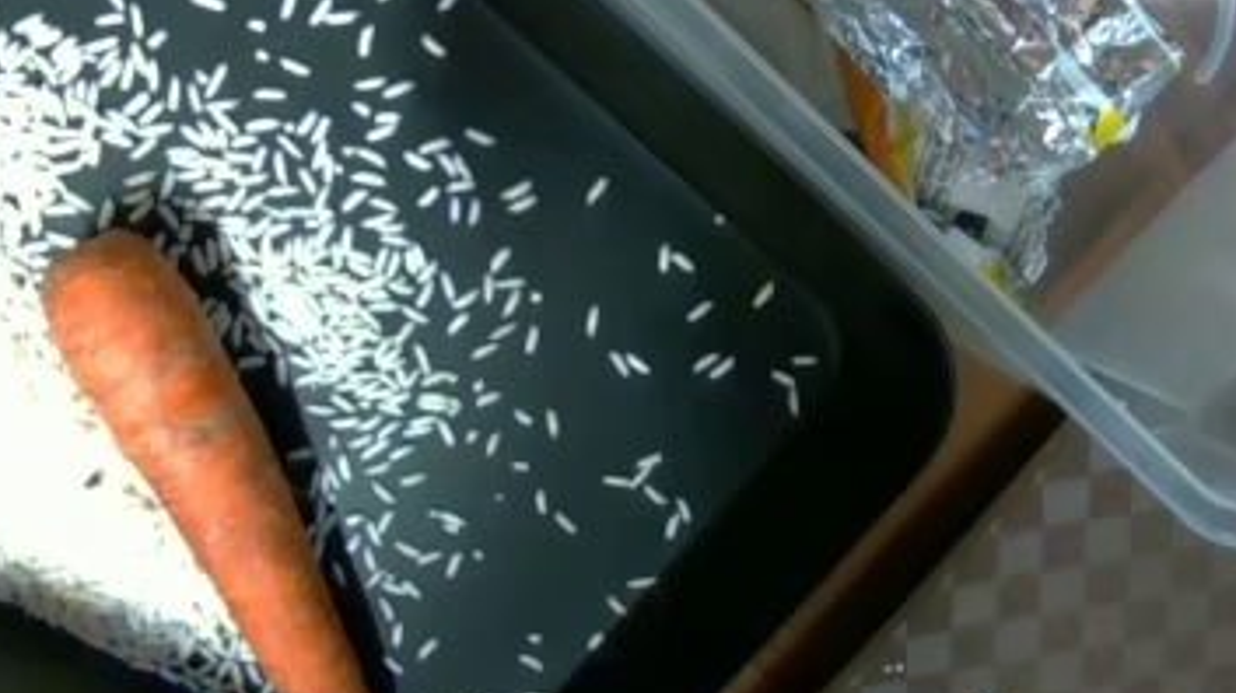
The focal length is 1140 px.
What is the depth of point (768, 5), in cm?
23.3
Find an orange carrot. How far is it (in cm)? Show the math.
Location: (131, 330)
Edges: (179, 531), (281, 478)
Size in pixels = sqrt((281 - 179)**2 + (531 - 478)**2) = 115 px
Physical size ~ 2.4 cm
Depth = focal length * physical size / size in pixels = 1140 * 2.4 / 115 = 23.8 cm
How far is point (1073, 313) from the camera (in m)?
0.274
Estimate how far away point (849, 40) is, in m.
0.220
